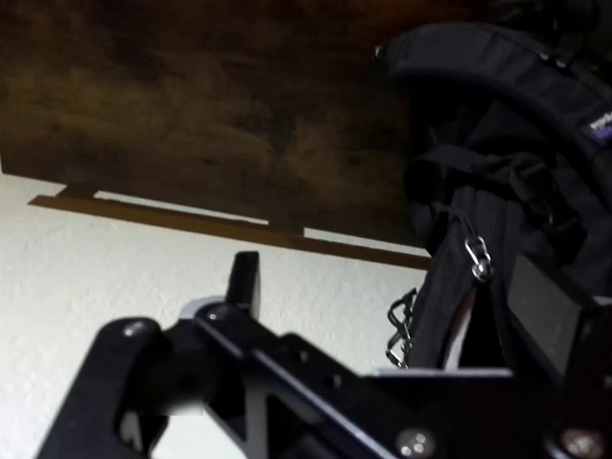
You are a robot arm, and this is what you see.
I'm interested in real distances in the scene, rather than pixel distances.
Query: I'm wondering how far the spot at [56, 60] is from the spot at [316, 264].
Result: 339 millimetres or so.
Query: Which is the far one, the spot at [238, 424] or the spot at [316, 264]?
Result: the spot at [316, 264]
Query: At what distance from the camera does the spot at [74, 106] appear?
Result: Somewhere near 485 millimetres.
Query: Please tell me the depth of the spot at [199, 169] as seen from the camera.
Result: I'd estimate 513 millimetres.
